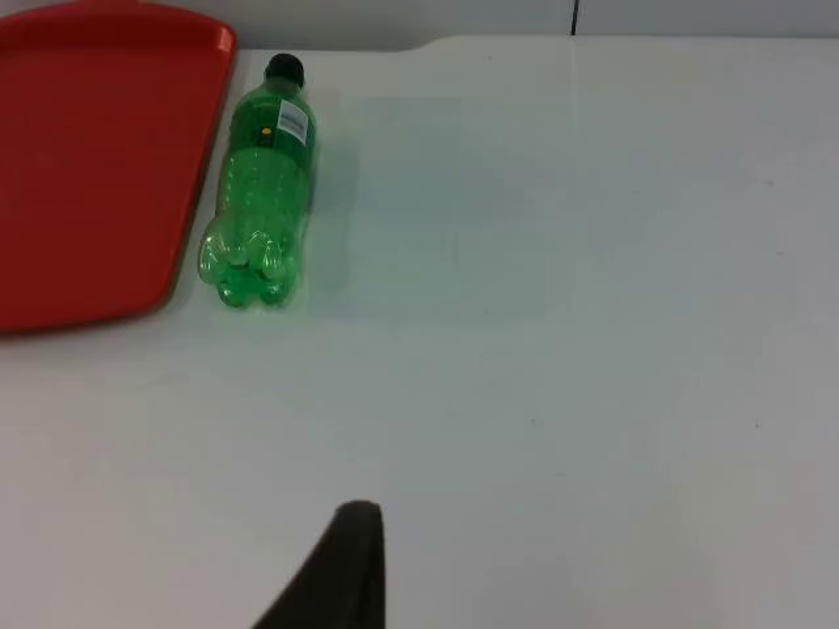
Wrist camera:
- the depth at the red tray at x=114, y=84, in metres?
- 0.680 metres
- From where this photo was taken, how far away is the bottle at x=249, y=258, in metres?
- 0.487 metres
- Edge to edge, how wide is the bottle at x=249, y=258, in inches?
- 2.3 inches
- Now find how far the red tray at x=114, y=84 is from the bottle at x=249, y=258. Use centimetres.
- 29.7 centimetres
